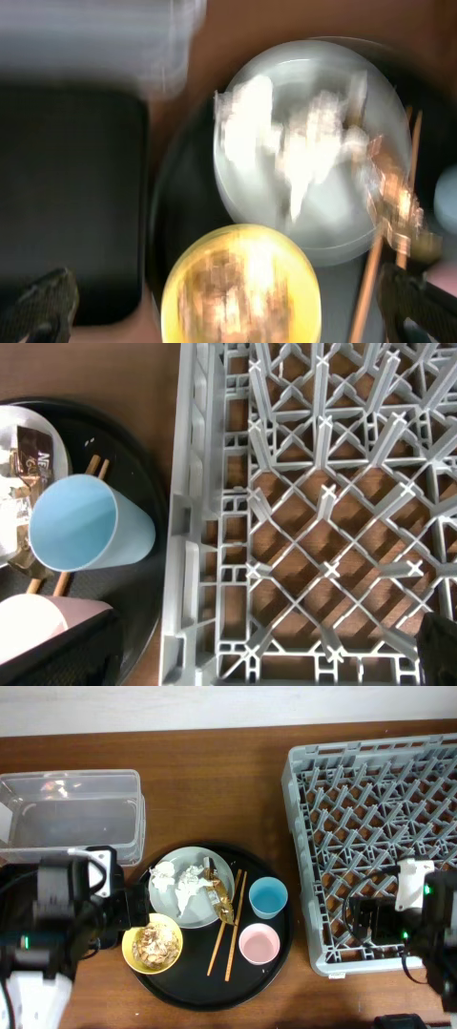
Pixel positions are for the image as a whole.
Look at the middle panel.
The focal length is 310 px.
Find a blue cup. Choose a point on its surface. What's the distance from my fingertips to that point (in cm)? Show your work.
Where the fingertips would meet: at (269, 627), depth ≈ 9.5 cm
Blue cup: at (83, 524), depth ≈ 28.9 cm
Forward = object depth − fingertip depth = 28.9 − 9.5 = 19.4 cm
Right of the fingertips ≈ -17.5 cm
Down from the fingertips ≈ -2.5 cm
Straight-line distance = √(forward² + right² + down²) = √(19.4² + (-17.5)² + (-2.5)²) = 26.2 cm
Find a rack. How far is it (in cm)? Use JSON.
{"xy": [367, 486], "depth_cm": 30.7}
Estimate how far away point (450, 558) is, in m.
0.285
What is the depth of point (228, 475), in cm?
32.6
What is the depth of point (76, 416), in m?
0.350
